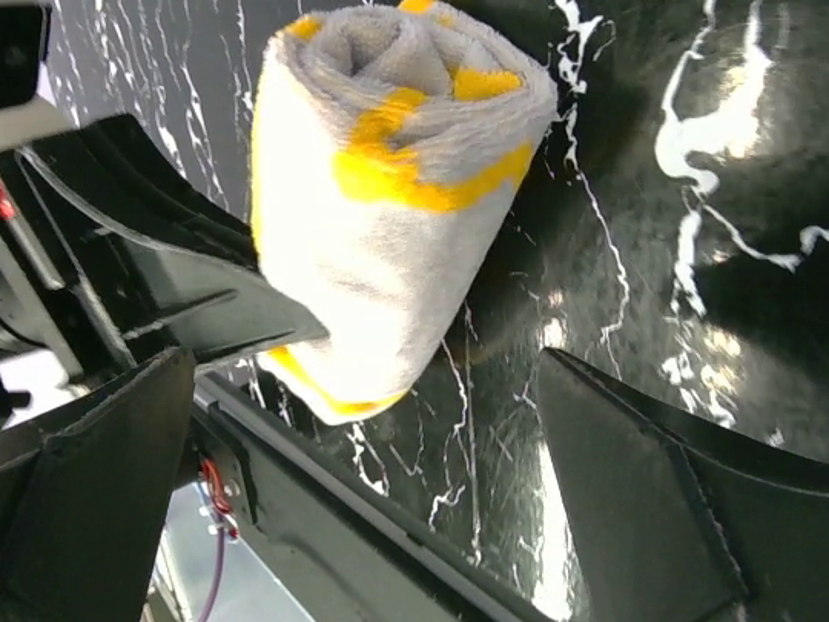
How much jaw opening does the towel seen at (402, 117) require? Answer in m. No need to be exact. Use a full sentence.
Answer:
The breadth of the towel seen at (402, 117) is about 0.07 meters.
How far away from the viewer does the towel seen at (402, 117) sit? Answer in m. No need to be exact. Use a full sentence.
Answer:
The towel seen at (402, 117) is at a depth of 0.14 meters.
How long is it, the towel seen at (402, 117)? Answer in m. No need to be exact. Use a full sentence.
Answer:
The longest visible dimension of the towel seen at (402, 117) is 0.14 meters.
